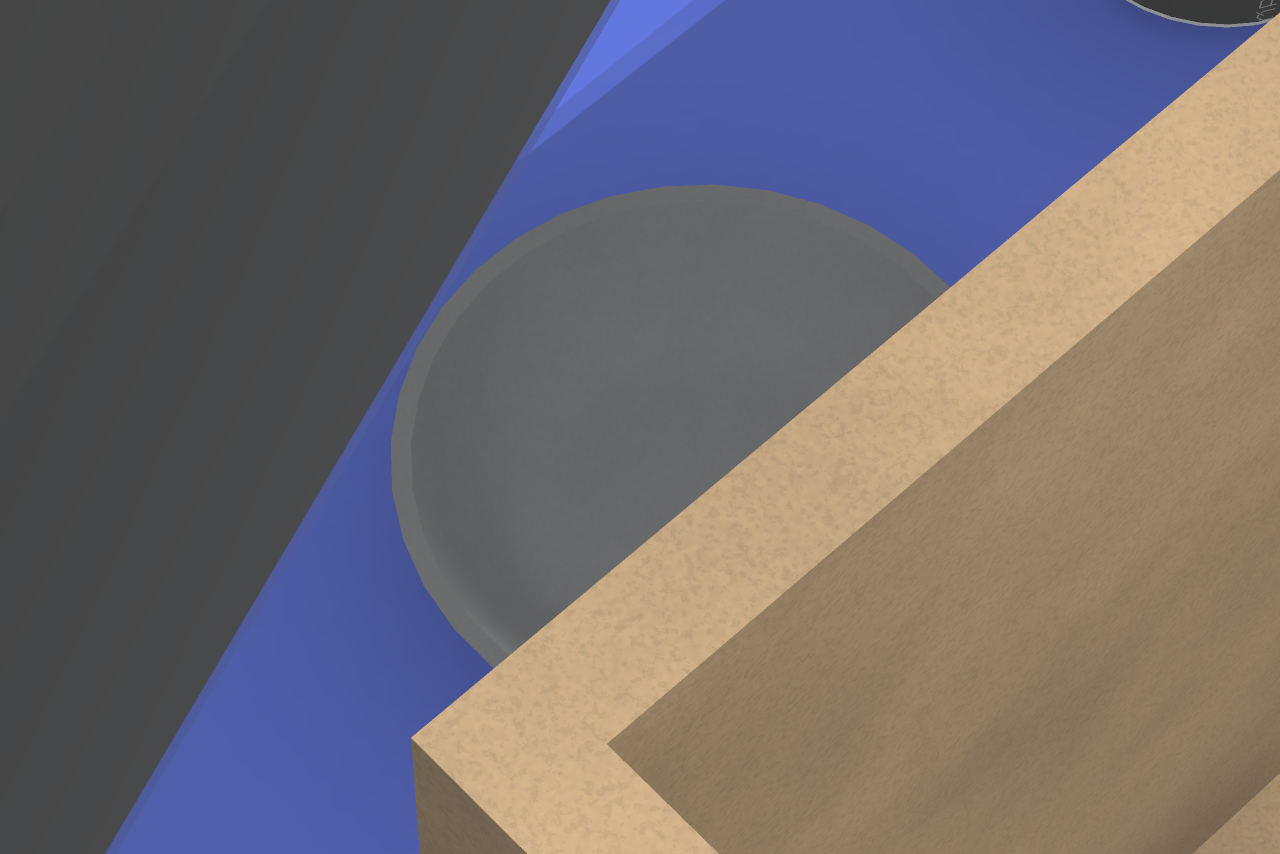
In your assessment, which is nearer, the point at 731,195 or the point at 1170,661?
the point at 1170,661

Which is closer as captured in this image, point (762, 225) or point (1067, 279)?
point (1067, 279)

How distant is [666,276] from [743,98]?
0.043 m

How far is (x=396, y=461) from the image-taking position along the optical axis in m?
0.630

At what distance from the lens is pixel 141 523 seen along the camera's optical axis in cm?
119.2

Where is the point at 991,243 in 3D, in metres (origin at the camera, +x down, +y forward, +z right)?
(-0.029, 0.674, 0.055)

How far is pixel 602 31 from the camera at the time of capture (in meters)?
0.692

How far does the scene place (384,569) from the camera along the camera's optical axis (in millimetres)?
645

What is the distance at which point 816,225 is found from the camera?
65.2 centimetres

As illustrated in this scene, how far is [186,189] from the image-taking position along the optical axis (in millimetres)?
1113

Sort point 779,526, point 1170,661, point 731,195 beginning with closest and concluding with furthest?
1. point 779,526
2. point 1170,661
3. point 731,195

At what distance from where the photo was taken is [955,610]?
444mm

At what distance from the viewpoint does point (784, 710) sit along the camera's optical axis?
16.71 inches

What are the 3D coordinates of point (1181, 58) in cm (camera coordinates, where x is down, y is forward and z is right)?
(-5.9, 69.1, 8.7)

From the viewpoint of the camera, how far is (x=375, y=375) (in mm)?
1357

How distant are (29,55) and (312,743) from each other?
377 mm

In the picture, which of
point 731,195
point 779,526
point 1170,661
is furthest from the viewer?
point 731,195

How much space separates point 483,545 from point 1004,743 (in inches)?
6.12

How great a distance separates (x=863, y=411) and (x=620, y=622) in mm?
32

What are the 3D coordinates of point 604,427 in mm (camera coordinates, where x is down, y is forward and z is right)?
(0, 653, -5)

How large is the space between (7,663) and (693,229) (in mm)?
517

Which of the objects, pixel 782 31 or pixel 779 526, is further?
pixel 782 31

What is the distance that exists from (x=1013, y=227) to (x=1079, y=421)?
0.247 meters
